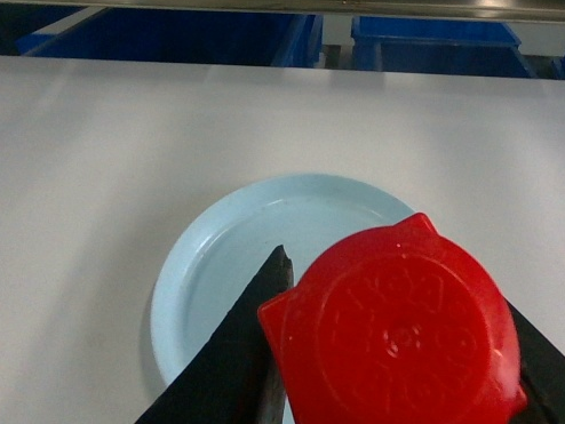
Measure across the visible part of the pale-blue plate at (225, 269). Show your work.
Actual span ≈ 16.6 cm
Endpoints: (150, 323), (354, 179)
Span in pixels = √((354 - 150)² + (323 - 179)²) = 250 px
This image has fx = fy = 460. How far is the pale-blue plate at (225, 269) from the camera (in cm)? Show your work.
Depth = focal length · actual span / span in pixels = 460 · 16.6 / 250 = 30.5 cm
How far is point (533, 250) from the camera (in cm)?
32.2
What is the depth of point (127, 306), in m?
0.281
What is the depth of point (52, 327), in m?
0.271
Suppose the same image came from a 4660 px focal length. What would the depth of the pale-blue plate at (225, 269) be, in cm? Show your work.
Depth = focal length · actual span / span in pixels = 4660 · 16.6 / 250 = 309.4 cm
